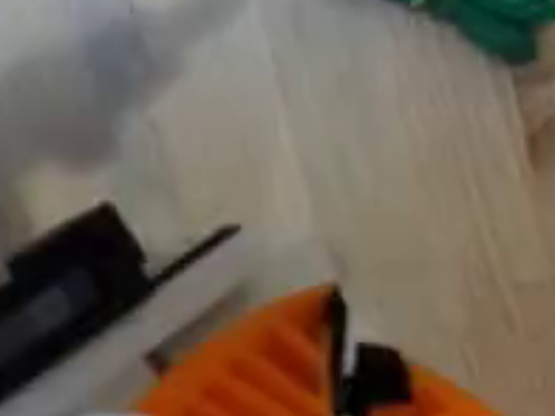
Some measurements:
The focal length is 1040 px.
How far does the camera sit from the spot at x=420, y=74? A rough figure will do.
around 40 cm

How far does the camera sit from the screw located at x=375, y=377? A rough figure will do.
around 18 cm

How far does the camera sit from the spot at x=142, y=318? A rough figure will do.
around 19 cm

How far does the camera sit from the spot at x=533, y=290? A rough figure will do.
around 40 cm

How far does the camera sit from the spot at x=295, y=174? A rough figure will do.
around 39 cm

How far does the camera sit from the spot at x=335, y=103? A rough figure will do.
around 39 cm

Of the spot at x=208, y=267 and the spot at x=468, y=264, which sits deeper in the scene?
the spot at x=468, y=264

